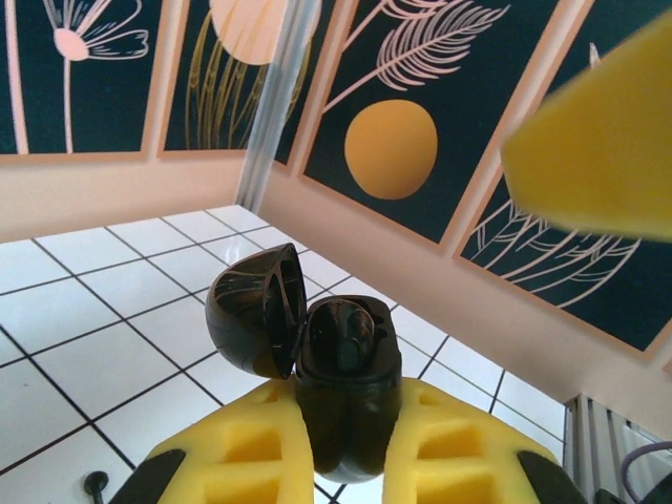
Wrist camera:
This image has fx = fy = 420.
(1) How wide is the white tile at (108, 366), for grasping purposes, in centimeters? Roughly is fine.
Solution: 9 cm
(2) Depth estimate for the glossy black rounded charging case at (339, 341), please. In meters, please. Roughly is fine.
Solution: 0.07 m
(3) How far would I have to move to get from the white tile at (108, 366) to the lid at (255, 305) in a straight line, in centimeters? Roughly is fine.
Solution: 41 cm
